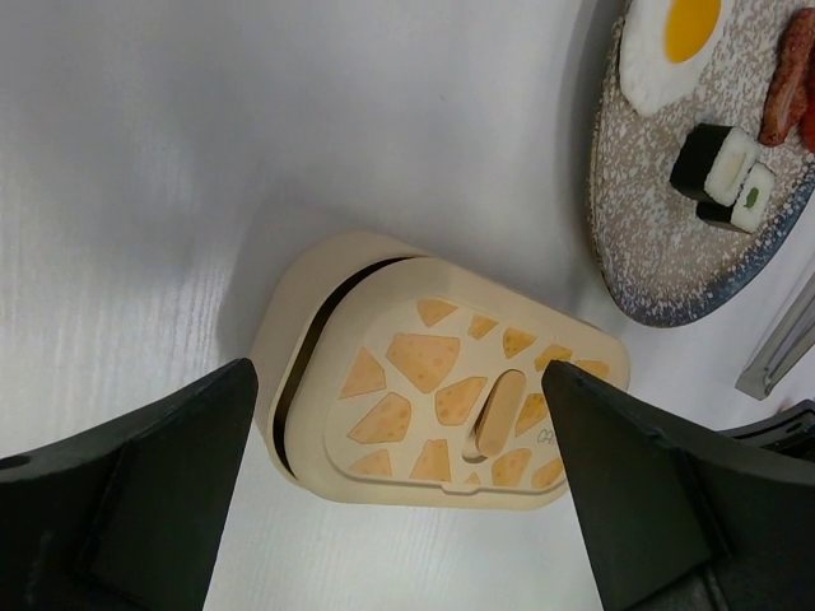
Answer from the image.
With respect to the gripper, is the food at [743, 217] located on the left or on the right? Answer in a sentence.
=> The lateral correction needed for the food at [743, 217] is to the right.
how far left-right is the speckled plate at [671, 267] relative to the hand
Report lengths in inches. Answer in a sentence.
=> The lateral shift required before the jaws line up with the speckled plate at [671, 267] is 7.0 in to the right.
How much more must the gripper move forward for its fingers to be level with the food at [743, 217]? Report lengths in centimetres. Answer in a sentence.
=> In the gripper's forward direction, the gap from the tips to the food at [743, 217] measures 16.9 cm.
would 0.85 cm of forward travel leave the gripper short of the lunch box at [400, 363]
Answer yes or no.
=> yes
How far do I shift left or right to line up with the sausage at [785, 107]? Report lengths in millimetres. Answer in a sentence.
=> Relative to the jaws, the side-to-side position of the sausage at [785, 107] is 246 mm to the right.
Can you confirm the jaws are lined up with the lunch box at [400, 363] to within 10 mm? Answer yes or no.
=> no
